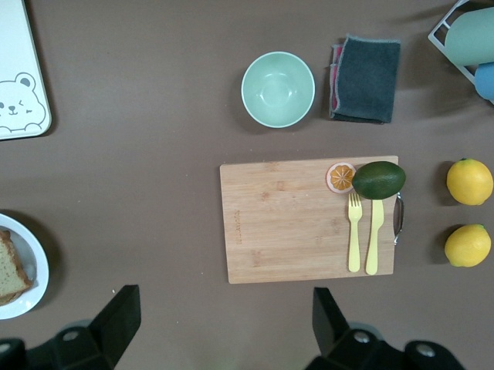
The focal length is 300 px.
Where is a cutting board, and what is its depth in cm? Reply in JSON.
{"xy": [287, 223], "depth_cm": 56.8}
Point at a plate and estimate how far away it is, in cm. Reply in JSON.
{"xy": [29, 250], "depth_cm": 58.1}
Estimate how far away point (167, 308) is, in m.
0.62
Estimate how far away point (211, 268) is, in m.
0.60
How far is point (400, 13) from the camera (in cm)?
51.0
